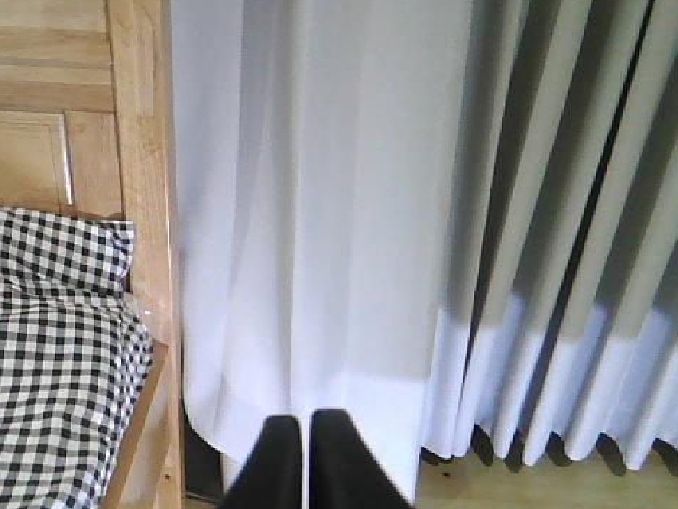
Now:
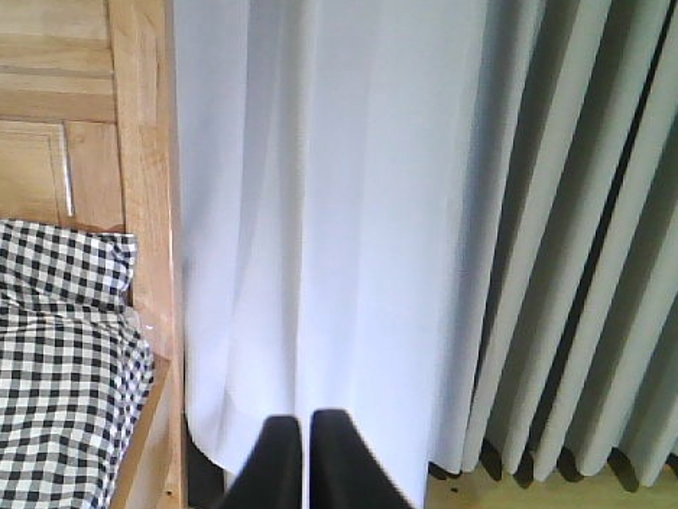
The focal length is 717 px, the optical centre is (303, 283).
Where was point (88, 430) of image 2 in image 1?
[90, 407]
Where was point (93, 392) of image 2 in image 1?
[94, 371]
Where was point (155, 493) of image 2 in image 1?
[153, 477]
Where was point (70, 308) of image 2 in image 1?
[70, 293]
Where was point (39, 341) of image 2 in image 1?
[42, 323]
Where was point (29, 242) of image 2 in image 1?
[31, 229]
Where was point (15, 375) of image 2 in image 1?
[19, 355]
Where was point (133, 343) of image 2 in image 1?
[132, 327]
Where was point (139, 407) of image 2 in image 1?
[138, 388]
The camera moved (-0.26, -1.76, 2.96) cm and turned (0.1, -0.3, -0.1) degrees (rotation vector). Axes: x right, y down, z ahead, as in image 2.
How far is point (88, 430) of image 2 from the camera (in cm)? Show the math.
In image 1: (90, 407)
Lens distortion: small
With the camera's turn undone = (90, 407) rotated by (-0.1, 0.3, 0.1) degrees = (94, 408)
Shift in y = 408 − 430 = -22 px
Pixels from centre = 408 − 283 = 125 px
Depth = (focal length × move down − pixels from centre × move ahead) / shift = (717 × (-1.76) − 125 × 2.96) / (-22) = (-1261.92 − 370) / (-22) = -1631.92 / (-22) = 74.2 cm
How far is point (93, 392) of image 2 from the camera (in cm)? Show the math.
In image 1: (94, 371)
Lens distortion: small
With the camera's turn undone = (94, 371) rotated by (-0.1, 0.3, 0.1) degrees = (98, 372)
Shift in y = 372 − 392 = -20 px
Pixels from centre = 372 − 283 = 89 px
Depth = (focal length × move down − pixels from centre × move ahead) / shift = (717 × (-1.76) − 89 × 2.96) / (-20) = (-1261.92 − 263.44) / (-20) = -1525.36 / (-20) = 76.3 cm
